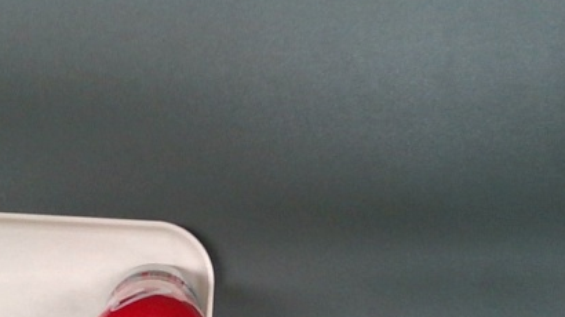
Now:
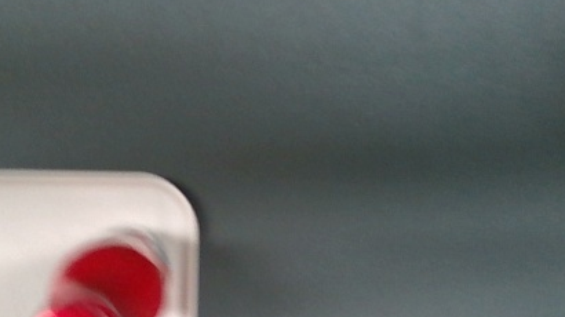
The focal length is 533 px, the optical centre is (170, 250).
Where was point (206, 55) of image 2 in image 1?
[229, 98]
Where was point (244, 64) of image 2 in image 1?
[269, 108]
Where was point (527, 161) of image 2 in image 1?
[556, 221]
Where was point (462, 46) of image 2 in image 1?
[492, 100]
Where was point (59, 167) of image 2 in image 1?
[70, 208]
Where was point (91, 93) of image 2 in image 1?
[107, 131]
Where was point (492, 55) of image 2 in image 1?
[523, 111]
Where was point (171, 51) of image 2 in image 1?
[193, 92]
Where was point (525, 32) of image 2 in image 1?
[556, 89]
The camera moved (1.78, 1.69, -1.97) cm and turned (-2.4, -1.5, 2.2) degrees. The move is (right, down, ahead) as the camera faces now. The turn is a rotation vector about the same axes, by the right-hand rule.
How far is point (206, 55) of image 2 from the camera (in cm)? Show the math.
Match in image 1: (229, 98)
Lens distortion: small
Corrected for the turn = (229, 98) rotated by (2.4, 1.5, -2.2) degrees = (238, 71)
Shift in x = 238 - 206 = 32 px
Pixels from centre = 238 - 170 = 68 px
Depth = (focal length × move right - pixels from centre × move ahead) / shift = (533 × 1.78 - 68 × (-1.97)) / 32 = (948.74 - (-133.96)) / 32 = 1082.7 / 32 = 33.8 cm
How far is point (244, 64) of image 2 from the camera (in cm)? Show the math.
Match in image 1: (269, 108)
Lens distortion: small
Corrected for the turn = (269, 108) rotated by (2.4, 1.5, -2.2) degrees = (279, 79)
Shift in x = 279 - 244 = 35 px
Pixels from centre = 279 - 170 = 109 px
Depth = (focal length × move right - pixels from centre × move ahead) / shift = (533 × 1.78 - 109 × (-1.97)) / 35 = (948.74 - (-214.73)) / 35 = 1163.47 / 35 = 33.2 cm
